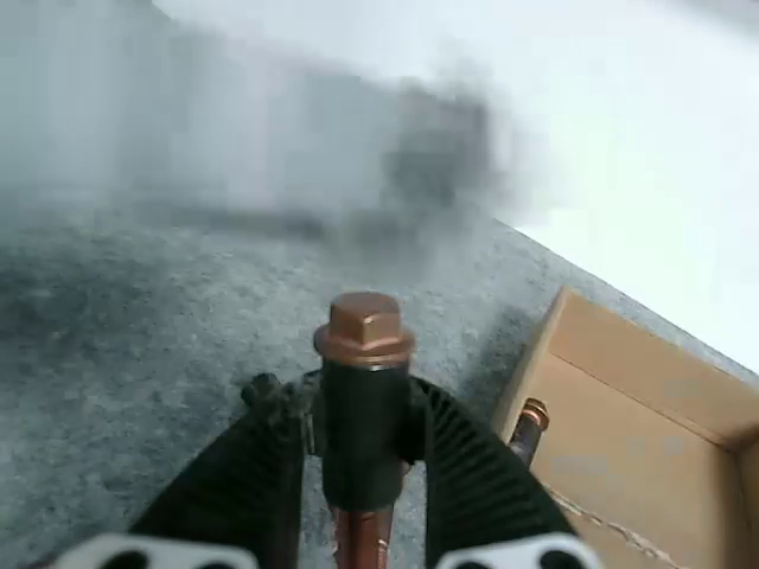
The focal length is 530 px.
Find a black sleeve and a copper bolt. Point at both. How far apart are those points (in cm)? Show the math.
Black sleeve: pixel (362, 445), depth ≈ 10.5 cm
Copper bolt: pixel (364, 331), depth ≈ 9.7 cm
Offset across the image ≈ 2.3 cm
Depth offset = 10.5 - 9.7 = 0.8 cm
Total distance = √(offset across the image² + depth offset²) = √(2.3² + 0.8²) = 2.4 cm
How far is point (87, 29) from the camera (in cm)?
53.7
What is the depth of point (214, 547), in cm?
7.0
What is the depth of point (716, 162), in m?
0.39
